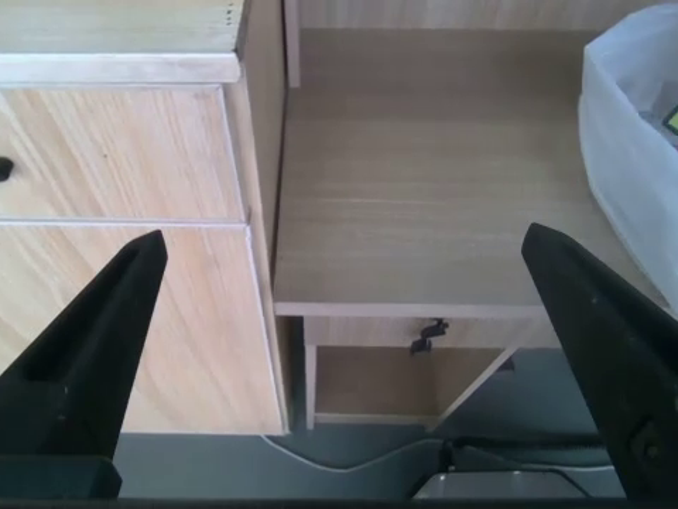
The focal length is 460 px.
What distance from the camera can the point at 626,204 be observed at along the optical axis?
47.8 centimetres

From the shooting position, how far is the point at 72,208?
32.8cm

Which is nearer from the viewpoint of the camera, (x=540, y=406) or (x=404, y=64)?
(x=404, y=64)

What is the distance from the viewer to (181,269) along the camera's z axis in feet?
1.315

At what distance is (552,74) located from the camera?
659 mm

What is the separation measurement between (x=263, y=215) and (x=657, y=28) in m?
0.480

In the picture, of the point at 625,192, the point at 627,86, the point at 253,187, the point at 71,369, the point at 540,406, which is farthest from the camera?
the point at 540,406

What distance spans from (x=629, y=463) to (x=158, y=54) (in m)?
0.246

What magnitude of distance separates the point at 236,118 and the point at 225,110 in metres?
0.017

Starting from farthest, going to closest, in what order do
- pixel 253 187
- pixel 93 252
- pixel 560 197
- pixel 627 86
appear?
1. pixel 627 86
2. pixel 560 197
3. pixel 93 252
4. pixel 253 187

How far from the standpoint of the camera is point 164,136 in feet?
0.906

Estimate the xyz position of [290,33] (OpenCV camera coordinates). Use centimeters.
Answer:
(-5.9, -25.5, 53.9)

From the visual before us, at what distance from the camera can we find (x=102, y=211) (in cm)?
33.2

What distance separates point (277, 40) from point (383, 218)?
0.214 metres

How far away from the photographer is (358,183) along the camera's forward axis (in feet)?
1.714

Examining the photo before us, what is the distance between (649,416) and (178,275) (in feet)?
1.247

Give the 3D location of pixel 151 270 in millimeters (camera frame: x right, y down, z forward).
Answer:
(-48, 4, 114)

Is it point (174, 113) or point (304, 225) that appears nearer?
point (174, 113)

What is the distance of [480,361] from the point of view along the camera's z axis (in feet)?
2.387

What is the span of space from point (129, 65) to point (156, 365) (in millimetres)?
465

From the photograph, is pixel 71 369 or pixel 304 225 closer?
pixel 71 369

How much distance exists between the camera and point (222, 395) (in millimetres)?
705

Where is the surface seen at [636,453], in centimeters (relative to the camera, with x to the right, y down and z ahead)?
(5.5, 3.7, 9.1)
